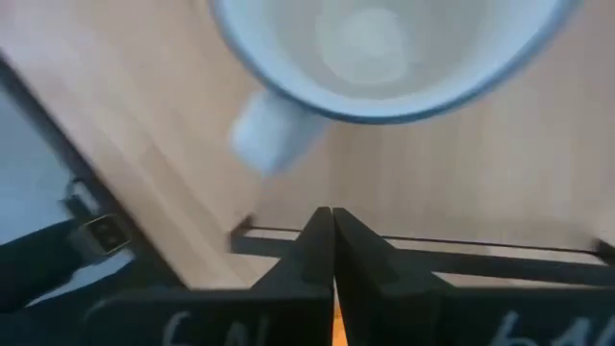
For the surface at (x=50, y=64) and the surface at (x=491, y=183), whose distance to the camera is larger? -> the surface at (x=50, y=64)
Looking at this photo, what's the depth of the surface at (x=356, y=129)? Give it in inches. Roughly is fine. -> approximately 7 inches
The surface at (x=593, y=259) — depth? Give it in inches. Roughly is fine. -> approximately 6 inches
